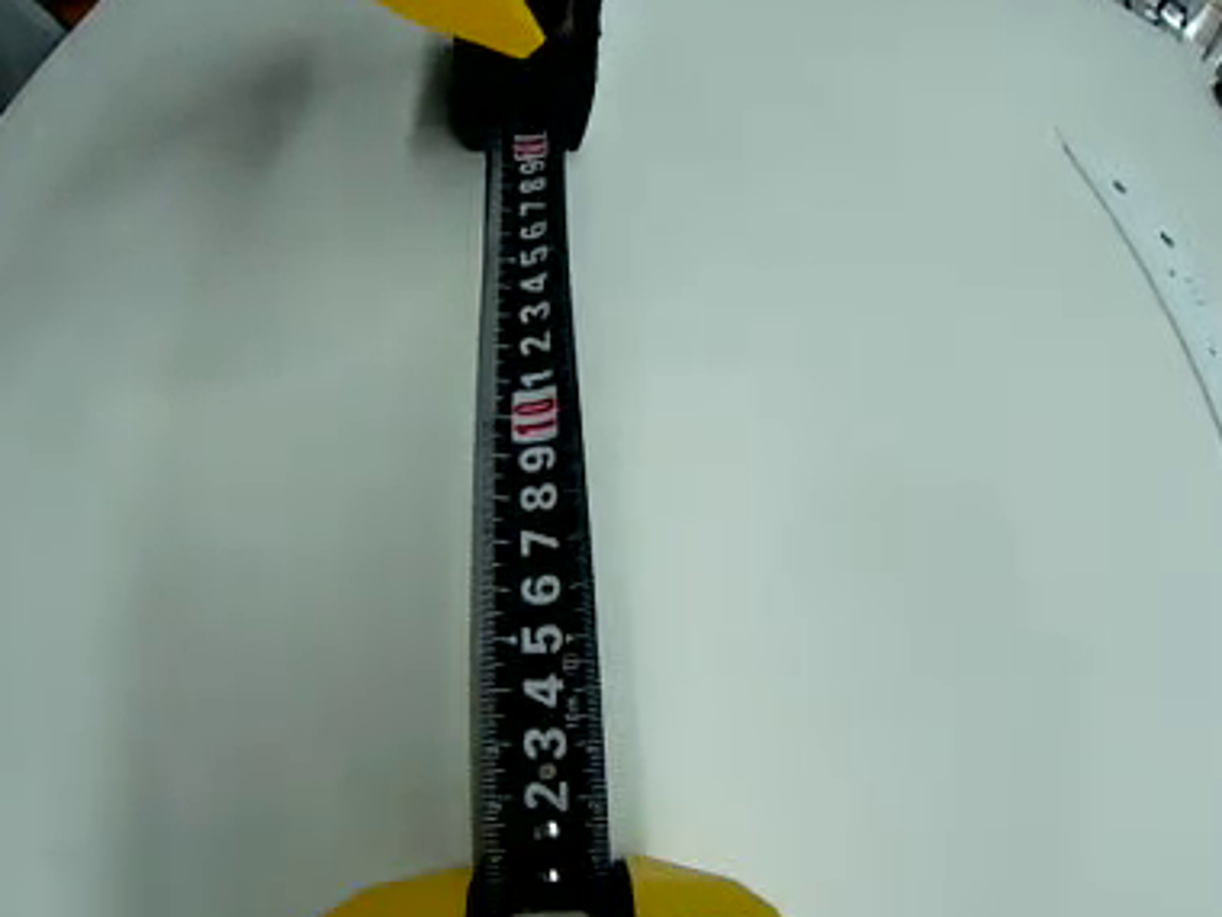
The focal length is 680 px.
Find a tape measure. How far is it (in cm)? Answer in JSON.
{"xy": [538, 754], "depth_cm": 11.6}
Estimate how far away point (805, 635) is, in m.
0.14
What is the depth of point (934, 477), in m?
0.16
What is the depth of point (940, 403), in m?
0.16
